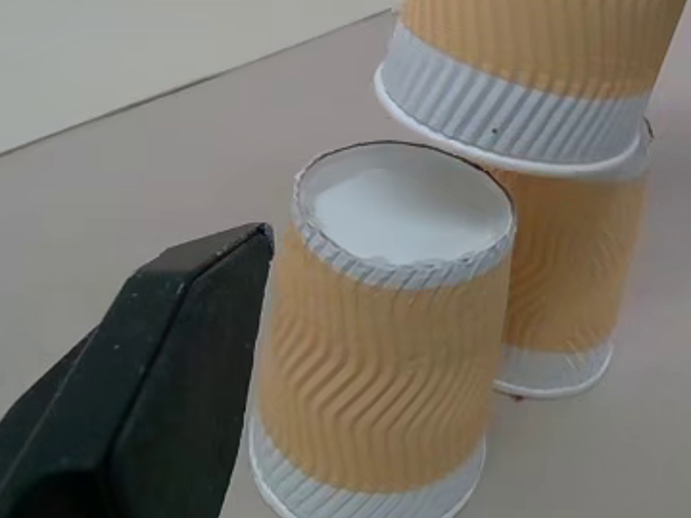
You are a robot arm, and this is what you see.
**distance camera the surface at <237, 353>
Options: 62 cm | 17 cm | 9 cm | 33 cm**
9 cm

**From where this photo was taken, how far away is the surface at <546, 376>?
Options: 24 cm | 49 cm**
24 cm

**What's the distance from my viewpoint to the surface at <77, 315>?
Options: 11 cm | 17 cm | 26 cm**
26 cm

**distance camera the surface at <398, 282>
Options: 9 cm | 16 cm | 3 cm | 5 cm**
16 cm

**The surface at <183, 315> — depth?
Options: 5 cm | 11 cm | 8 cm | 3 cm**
8 cm

